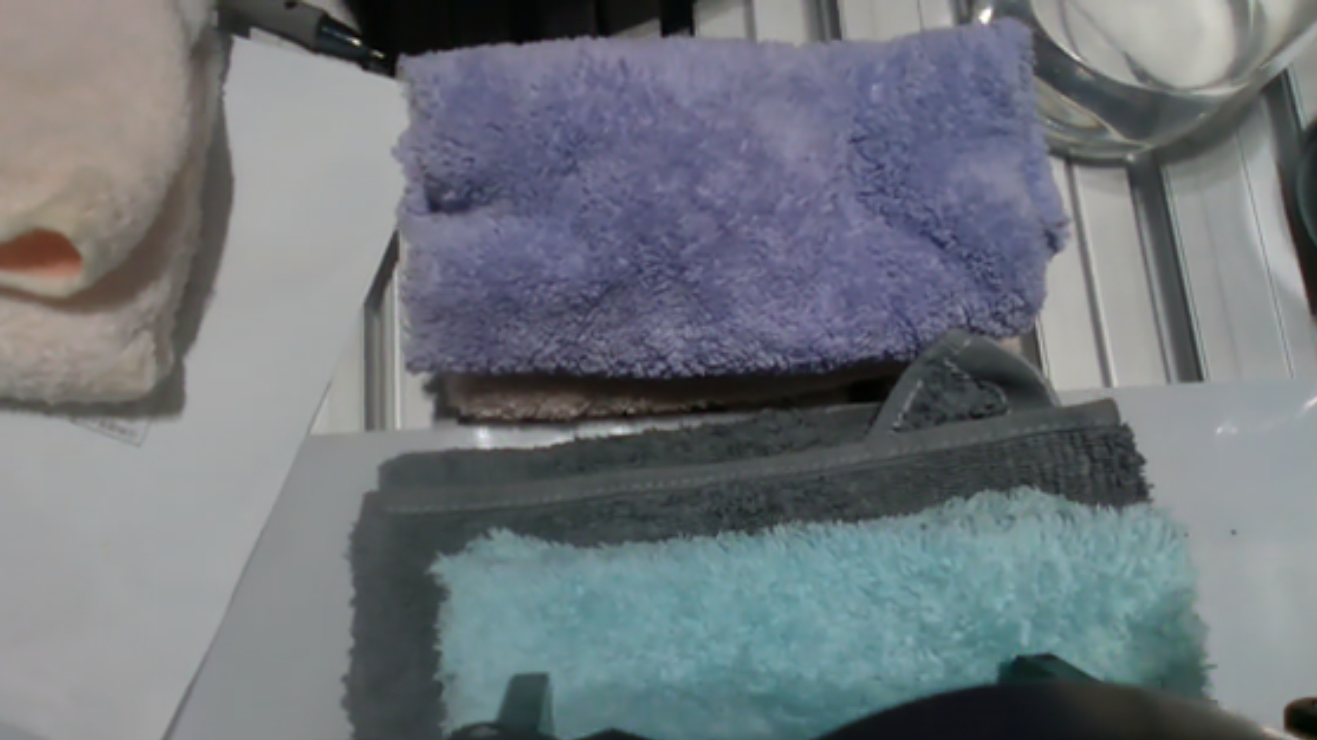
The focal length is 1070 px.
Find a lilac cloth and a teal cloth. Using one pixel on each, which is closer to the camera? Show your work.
Lilac cloth: at (703, 209), depth ≈ 24.3 cm
Teal cloth: at (724, 641), depth ≈ 20.6 cm
Compare the depths: 20.6 < 24.3
Closer to the camera: teal cloth
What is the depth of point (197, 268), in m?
0.314
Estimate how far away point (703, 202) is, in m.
0.243
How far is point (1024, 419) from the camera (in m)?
0.250
